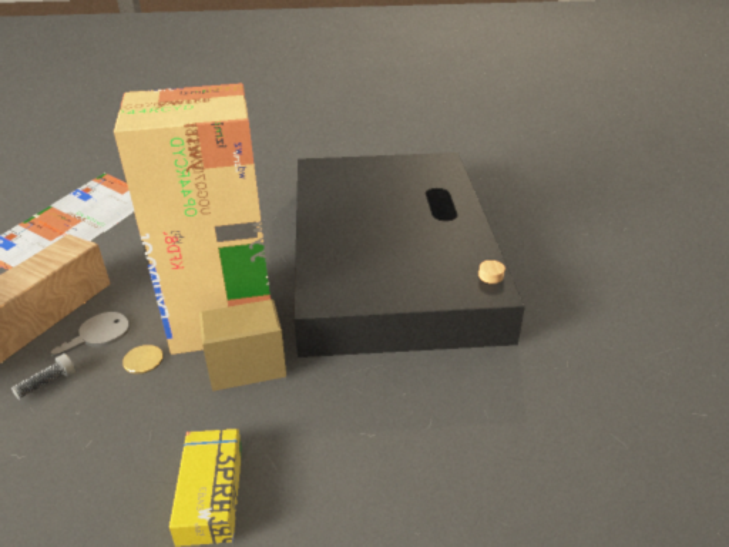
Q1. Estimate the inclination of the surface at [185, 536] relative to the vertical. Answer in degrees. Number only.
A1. 0

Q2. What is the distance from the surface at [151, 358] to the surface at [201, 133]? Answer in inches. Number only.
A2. 5.6

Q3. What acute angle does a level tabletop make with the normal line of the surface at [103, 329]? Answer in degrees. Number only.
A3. 90

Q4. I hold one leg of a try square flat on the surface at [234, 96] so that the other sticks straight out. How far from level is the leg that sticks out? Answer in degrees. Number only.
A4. 90

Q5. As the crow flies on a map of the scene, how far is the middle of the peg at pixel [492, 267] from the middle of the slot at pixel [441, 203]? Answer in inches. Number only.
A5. 3.5

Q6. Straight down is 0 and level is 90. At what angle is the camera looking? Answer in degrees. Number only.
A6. 54

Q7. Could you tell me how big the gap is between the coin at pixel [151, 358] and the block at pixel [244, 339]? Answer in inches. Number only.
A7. 1.1

